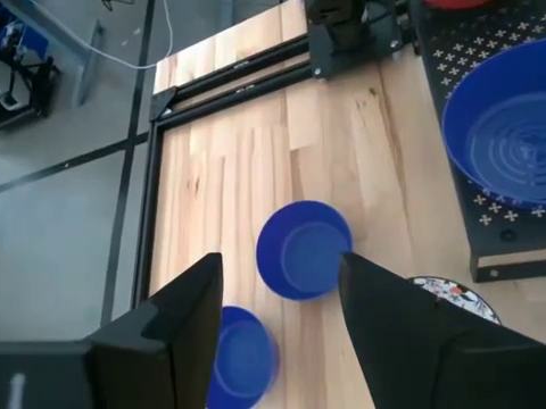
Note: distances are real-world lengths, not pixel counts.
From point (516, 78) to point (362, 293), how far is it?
0.270 meters

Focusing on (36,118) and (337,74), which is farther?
(36,118)

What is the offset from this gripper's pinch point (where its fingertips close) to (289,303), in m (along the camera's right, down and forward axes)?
(0.017, 0.104, 0.351)

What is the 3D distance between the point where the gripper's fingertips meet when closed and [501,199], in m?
0.227

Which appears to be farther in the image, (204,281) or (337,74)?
(337,74)

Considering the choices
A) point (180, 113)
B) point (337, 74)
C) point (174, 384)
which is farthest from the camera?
point (180, 113)

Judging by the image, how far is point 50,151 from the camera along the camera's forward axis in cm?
245.9

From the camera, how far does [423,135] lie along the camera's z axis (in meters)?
0.463

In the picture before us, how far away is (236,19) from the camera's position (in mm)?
2076

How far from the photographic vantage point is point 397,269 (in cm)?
42.2

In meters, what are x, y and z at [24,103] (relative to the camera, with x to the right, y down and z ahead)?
(-1.773, -0.718, 2.503)

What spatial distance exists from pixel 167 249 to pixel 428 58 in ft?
1.435

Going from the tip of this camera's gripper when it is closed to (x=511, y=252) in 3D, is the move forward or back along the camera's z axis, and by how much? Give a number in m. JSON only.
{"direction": "forward", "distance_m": 0.158}

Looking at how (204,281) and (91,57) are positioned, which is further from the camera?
(91,57)

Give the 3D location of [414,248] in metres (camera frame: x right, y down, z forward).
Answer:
(0.158, 0.049, 0.422)

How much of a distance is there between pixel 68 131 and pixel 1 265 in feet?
3.225

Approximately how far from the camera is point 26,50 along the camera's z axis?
2.591 metres

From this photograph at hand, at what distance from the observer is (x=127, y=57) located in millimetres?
2441

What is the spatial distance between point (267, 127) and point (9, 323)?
7.380 ft

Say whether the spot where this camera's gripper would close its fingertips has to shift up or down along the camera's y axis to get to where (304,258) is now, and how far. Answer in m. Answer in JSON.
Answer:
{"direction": "down", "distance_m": 0.049}

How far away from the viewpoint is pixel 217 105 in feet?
2.049

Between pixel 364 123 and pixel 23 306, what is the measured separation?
2293 mm

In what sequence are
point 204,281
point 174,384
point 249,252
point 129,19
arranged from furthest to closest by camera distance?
1. point 129,19
2. point 249,252
3. point 204,281
4. point 174,384

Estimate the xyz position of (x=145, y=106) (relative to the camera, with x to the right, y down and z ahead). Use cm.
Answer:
(-77.0, -59.0, 216.6)

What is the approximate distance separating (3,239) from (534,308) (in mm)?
2856

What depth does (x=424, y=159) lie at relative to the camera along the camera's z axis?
1.486 feet

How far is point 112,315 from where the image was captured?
5.608 ft
